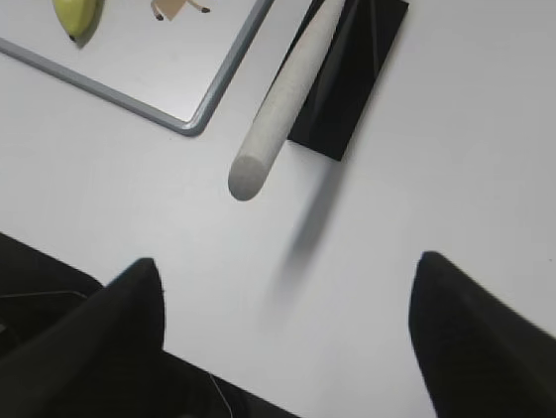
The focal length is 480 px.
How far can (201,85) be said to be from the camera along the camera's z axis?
1.282 ft

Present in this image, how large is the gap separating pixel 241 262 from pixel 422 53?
0.23 meters

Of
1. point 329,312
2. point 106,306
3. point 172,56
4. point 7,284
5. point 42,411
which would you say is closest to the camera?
point 42,411

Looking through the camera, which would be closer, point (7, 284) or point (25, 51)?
point (25, 51)

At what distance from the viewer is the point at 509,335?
0.08 metres

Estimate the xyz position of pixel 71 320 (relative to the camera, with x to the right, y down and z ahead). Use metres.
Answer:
(-0.037, 0.020, 0.091)

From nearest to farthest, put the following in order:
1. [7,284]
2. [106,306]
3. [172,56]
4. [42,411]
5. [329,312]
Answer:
[42,411] < [106,306] < [329,312] < [172,56] < [7,284]

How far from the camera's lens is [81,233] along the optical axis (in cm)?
37.5

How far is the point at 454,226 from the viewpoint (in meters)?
0.37

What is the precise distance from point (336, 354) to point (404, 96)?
211mm

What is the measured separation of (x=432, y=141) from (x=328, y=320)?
0.16m

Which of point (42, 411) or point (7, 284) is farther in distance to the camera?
point (7, 284)

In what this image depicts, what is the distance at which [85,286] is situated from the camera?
1.286ft

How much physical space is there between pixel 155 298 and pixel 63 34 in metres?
0.36

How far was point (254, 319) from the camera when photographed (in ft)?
1.19

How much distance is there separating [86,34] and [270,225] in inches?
8.59

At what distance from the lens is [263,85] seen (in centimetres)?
40.0

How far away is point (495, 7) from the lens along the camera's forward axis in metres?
0.41

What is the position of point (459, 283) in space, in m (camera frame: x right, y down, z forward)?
(0.038, 0.015, 0.101)

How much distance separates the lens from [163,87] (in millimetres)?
392

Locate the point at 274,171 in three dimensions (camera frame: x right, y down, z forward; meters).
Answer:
(-0.003, -0.030, 0.384)

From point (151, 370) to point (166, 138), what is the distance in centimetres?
29.8

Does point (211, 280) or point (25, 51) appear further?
point (25, 51)
